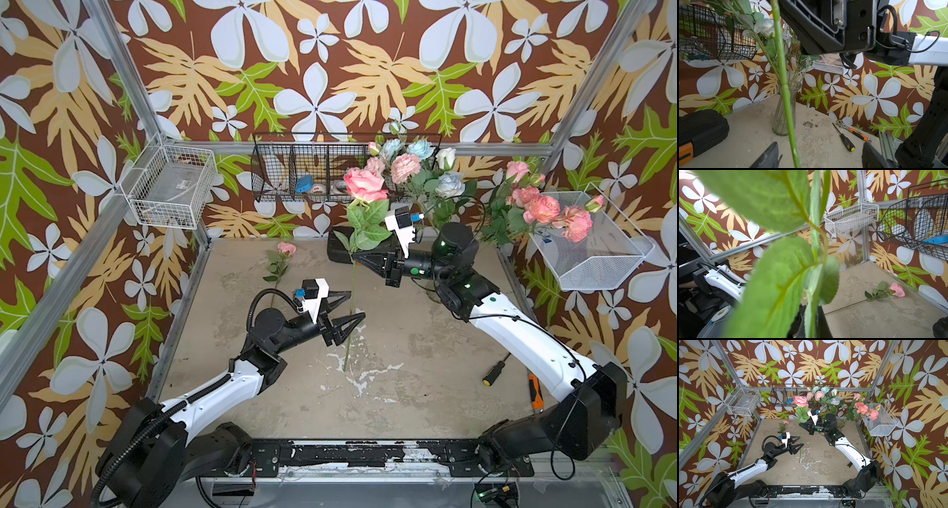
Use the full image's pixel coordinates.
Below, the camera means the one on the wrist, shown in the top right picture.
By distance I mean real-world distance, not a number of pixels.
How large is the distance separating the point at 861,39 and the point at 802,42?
0.196 ft

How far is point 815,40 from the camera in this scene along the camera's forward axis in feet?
0.363

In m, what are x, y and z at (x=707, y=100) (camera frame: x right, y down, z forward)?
(-0.439, 0.065, 0.505)

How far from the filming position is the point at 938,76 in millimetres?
311

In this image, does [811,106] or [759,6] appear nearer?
[759,6]

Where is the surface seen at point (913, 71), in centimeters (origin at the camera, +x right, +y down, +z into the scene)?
(49.7, -5.8, 53.2)

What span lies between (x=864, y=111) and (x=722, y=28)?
0.783 meters

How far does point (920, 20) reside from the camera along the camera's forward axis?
0.486 m

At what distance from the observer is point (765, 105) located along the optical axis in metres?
0.686

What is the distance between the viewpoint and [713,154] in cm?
38.1

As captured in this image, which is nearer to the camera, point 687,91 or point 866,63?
point 687,91

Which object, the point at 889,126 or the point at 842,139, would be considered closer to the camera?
the point at 842,139

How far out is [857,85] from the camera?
26.14 inches

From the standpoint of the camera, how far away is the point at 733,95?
23.65 inches

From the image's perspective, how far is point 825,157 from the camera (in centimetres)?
43.9

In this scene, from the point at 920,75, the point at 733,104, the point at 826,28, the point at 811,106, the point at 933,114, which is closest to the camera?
the point at 826,28

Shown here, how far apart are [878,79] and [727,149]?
71.7cm

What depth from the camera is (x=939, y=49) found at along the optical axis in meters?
0.207

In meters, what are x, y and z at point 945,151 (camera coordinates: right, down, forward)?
(0.639, 0.308, 0.509)

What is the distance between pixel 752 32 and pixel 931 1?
0.715 metres

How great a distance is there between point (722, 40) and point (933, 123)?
77.2 centimetres

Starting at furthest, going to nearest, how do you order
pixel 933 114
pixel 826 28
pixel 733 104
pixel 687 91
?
pixel 733 104 → pixel 687 91 → pixel 933 114 → pixel 826 28

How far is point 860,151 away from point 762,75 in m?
0.665
